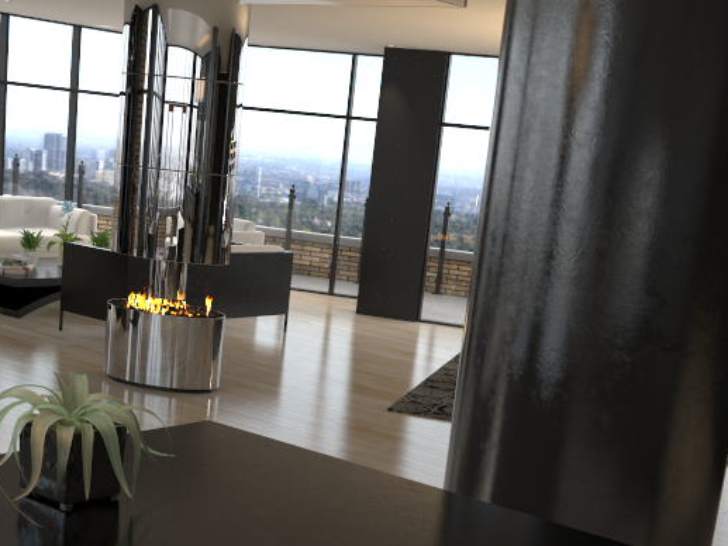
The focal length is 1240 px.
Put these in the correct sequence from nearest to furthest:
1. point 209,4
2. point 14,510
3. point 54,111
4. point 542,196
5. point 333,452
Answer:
1. point 14,510
2. point 542,196
3. point 333,452
4. point 209,4
5. point 54,111

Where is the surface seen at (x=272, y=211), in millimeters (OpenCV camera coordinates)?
(-1085, -709, 14866)

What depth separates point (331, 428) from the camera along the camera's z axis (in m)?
7.88

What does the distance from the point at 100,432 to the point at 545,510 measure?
180cm

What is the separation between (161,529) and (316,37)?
10.8 meters

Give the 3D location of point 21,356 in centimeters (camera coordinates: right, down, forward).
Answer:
(-254, 61, 912)

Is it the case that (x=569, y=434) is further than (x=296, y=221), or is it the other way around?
(x=296, y=221)

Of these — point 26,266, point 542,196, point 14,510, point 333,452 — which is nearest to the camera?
point 14,510

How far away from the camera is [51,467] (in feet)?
7.59

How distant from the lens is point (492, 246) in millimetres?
3748

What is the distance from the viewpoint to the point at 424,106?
13.0 m

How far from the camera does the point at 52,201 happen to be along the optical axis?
13815mm

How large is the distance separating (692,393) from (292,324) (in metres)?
8.58

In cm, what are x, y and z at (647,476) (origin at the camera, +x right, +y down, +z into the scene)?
(84, 61, 370)

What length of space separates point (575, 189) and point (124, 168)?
17.6ft

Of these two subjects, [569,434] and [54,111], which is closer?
[569,434]

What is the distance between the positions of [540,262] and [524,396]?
393 millimetres

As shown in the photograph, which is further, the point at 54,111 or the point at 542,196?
the point at 54,111

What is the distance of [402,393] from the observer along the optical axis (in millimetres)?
9272

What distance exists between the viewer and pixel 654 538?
3.74 m

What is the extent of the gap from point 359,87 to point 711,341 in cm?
1106

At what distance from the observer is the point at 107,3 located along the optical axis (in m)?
11.2

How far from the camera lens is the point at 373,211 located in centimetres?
1320
